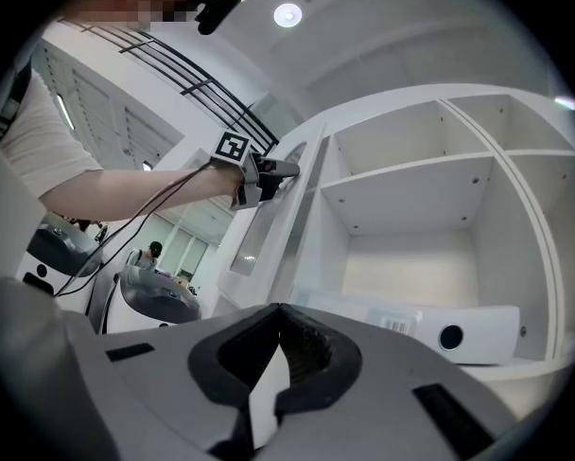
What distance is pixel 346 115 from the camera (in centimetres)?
113.5

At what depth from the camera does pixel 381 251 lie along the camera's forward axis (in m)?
0.392

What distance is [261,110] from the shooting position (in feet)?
9.304

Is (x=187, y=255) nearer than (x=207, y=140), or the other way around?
(x=207, y=140)

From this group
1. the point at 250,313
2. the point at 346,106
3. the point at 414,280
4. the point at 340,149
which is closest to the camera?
the point at 250,313

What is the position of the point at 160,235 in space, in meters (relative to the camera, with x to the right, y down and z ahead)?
(-5.025, 0.177, 4.524)

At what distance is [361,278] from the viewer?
0.391m

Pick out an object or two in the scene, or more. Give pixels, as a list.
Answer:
- door [266,226]

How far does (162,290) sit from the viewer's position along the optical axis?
1.884ft

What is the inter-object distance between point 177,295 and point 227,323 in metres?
0.836

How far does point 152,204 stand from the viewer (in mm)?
205

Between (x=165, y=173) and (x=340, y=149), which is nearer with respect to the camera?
(x=165, y=173)

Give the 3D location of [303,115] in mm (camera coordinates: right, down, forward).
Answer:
(371, -2690, 2797)

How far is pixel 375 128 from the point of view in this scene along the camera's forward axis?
0.403m

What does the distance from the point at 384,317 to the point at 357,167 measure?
0.605 metres

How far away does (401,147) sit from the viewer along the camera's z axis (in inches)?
16.31

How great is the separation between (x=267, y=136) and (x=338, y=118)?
1503mm

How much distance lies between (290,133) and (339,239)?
7.844 ft
